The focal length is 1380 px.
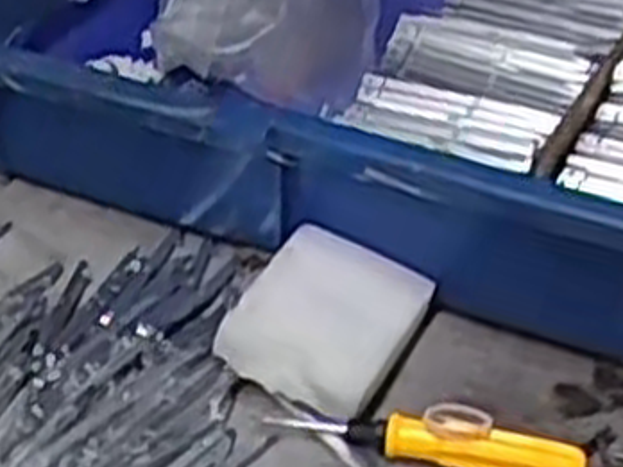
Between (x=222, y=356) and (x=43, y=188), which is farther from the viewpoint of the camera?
(x=43, y=188)

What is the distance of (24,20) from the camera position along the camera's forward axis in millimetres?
686

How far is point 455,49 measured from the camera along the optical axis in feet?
2.015

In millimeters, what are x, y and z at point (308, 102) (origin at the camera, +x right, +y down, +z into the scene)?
(-2, -63, 665)

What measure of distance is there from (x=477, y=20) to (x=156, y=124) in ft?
0.558

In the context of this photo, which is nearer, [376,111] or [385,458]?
[385,458]

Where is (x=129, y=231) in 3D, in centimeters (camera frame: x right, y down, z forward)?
(-8.0, -0.1, 60.3)

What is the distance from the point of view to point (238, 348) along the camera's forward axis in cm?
50.4

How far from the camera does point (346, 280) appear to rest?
52.9 cm

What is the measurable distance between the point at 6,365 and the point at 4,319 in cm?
2.8

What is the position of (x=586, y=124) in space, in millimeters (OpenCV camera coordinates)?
(107, -43, 553)

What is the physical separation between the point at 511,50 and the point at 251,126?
0.147m

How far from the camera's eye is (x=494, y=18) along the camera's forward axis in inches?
25.15

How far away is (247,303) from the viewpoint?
50.4 centimetres

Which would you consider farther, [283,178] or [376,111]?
[376,111]

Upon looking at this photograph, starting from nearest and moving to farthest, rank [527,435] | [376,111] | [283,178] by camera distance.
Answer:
[527,435] → [283,178] → [376,111]

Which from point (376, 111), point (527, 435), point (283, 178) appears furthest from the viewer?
point (376, 111)

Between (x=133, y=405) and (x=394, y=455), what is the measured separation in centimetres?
9.5

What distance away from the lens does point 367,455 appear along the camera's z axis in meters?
0.491

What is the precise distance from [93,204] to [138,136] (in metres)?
0.065

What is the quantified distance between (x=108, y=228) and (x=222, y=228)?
57 mm

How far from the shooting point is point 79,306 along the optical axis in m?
0.555

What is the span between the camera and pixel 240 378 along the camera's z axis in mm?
513
